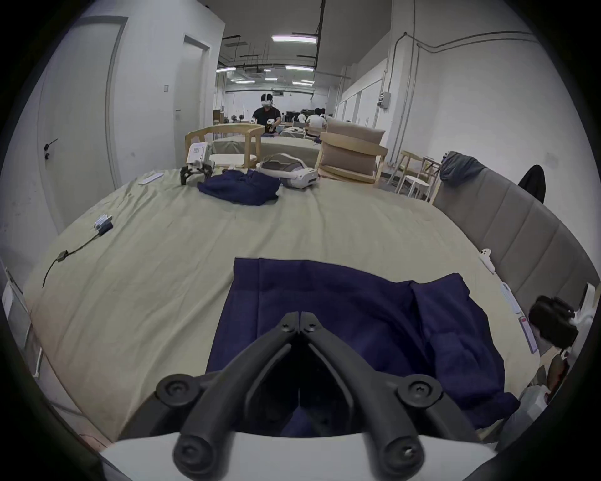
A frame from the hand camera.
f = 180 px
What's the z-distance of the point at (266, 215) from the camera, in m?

0.515 m

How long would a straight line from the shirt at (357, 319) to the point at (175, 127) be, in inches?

121.5 in

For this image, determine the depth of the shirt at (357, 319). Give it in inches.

10.4 in

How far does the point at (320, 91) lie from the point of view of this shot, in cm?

572.2 cm

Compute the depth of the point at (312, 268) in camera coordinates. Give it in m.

0.331 m

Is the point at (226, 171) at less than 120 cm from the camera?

yes

